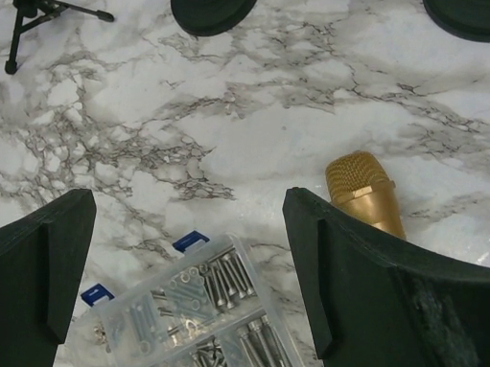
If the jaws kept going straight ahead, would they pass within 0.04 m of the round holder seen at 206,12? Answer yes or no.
no
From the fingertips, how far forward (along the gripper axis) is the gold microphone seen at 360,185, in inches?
approx. 2.8 in
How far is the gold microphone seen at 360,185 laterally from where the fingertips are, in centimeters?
11.9 cm right
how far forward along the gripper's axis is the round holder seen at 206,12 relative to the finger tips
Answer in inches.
approx. 11.9 in
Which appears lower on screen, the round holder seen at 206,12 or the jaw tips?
the jaw tips
